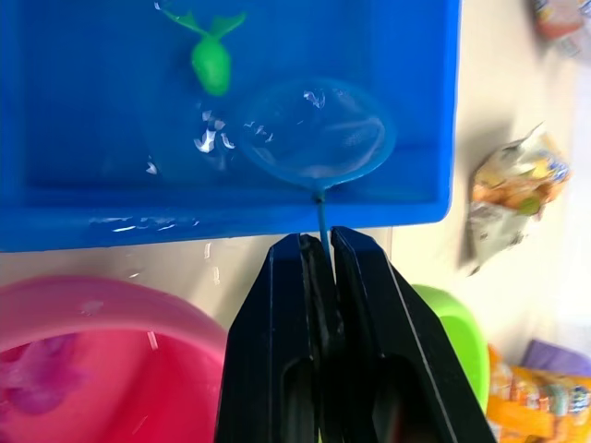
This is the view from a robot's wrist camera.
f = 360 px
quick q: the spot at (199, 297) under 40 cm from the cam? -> Yes.
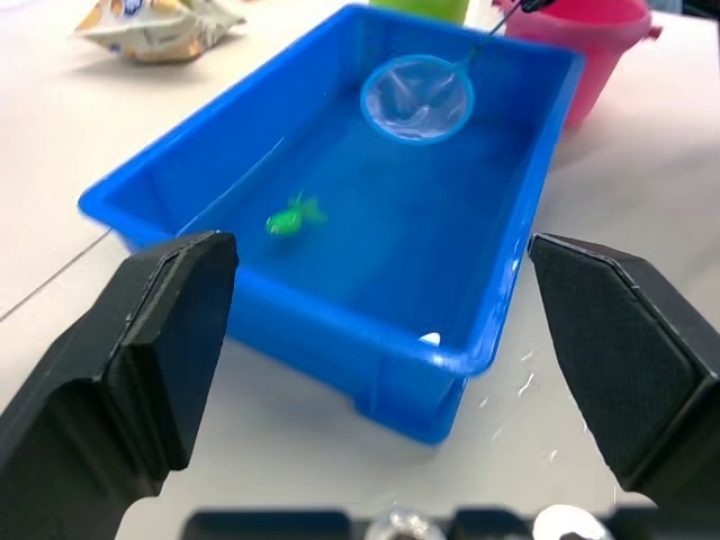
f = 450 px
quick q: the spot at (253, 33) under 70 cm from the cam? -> Yes.
